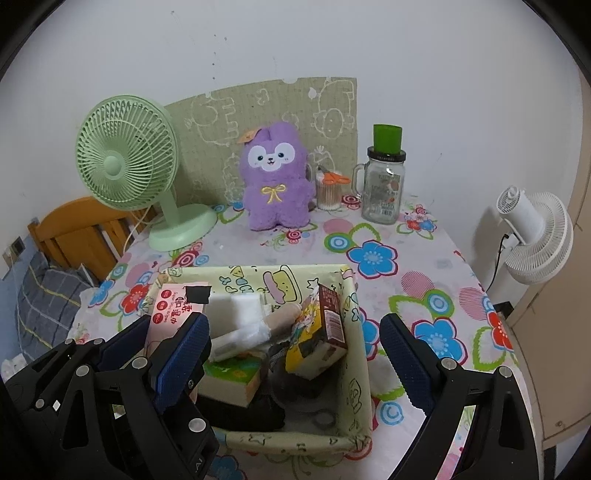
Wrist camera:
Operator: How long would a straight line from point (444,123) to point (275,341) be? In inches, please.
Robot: About 23.2 in apart.
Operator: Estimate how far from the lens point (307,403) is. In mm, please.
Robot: Roughly 175 mm.
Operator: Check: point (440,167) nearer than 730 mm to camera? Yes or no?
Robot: Yes.
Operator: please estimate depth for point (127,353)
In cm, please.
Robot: Roughly 10.4 cm from the viewpoint.
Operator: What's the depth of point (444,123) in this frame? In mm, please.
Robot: Roughly 399 mm from the viewpoint.
